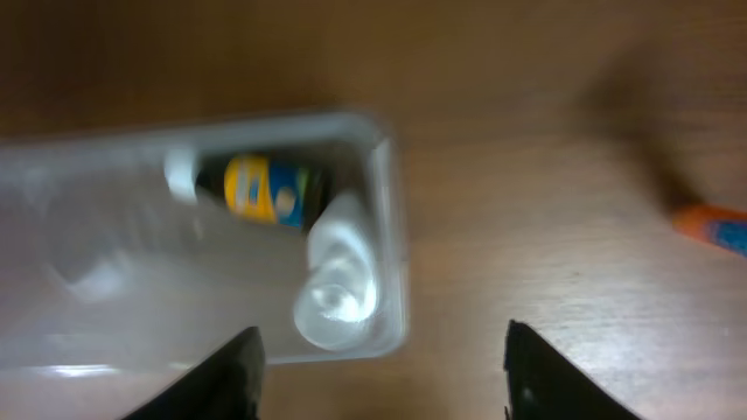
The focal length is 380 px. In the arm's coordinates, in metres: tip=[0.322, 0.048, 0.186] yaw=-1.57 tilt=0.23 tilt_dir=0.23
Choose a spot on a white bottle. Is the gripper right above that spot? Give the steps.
White bottle: at (339, 298)
Going straight down, the gripper lands at: (386, 201)
Offset right in the picture ≈ -0.017 m
Offset up in the picture ≈ -0.017 m
Picture right, in the arm's axes = (cos(yaw), sin(yaw)) = (cos(-1.57), sin(-1.57)) = (0.001, -1.000)
Picture up, in the arm's axes = (-sin(yaw), cos(yaw)) = (1.000, 0.001)
Move = offset right × picture right + offset up × picture up = -0.017 × (0.001, -1.000) + (-0.017) × (1.000, 0.001) = (-0.017, 0.017) m
Target = tip + move = (0.322, 0.048) + (-0.017, 0.017) = (0.305, 0.065) m
Length of the move = √((-0.017)² + 0.017²) = 0.024 m
Lined up (within 0.02 m)? 0.024 ≥ 0.02, so no
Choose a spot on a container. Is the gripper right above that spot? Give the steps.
Container: at (141, 274)
Going straight down, the gripper lands at: (386, 201)
Offset right in the picture ≈ -0.206 m
Offset up in the picture ≈ -0.066 m
Picture right, in the arm's axes = (cos(yaw), sin(yaw)) = (cos(-1.57), sin(-1.57)) = (0.001, -1.000)
Picture up, in the arm's axes = (-sin(yaw), cos(yaw)) = (1.000, 0.001)
Move = offset right × picture right + offset up × picture up = -0.206 × (0.001, -1.000) + (-0.066) × (1.000, 0.001) = (-0.066, 0.206) m
Target = tip + move = (0.322, 0.048) + (-0.066, 0.206) = (0.256, 0.254) m
Length of the move = √((-0.066)² + 0.206²) = 0.216 m
Lined up (within 0.02 m)? 0.216 ≥ 0.02, so no
